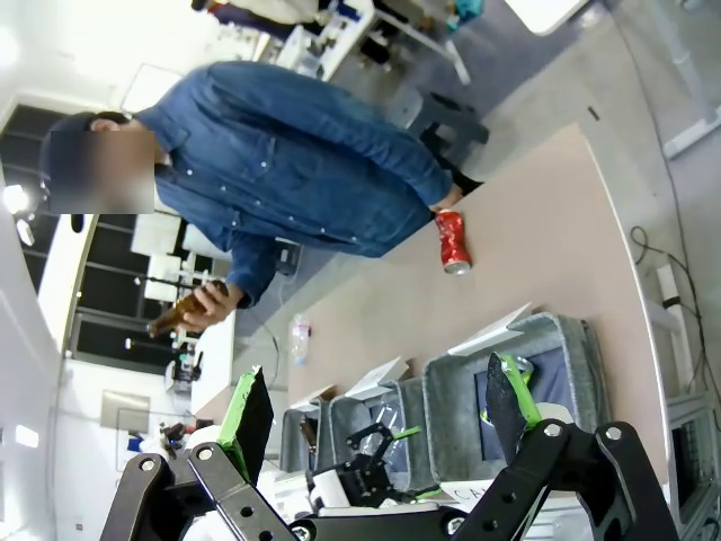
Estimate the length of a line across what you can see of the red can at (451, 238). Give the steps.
Physical span ≈ 13.5 cm
Endpoints: (446, 209), (458, 273)
Span in pixels = √((458 − 446)² + (273 − 209)²) = 65 px
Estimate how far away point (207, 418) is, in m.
2.323
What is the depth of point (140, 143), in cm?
72.8
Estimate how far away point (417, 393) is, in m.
0.761
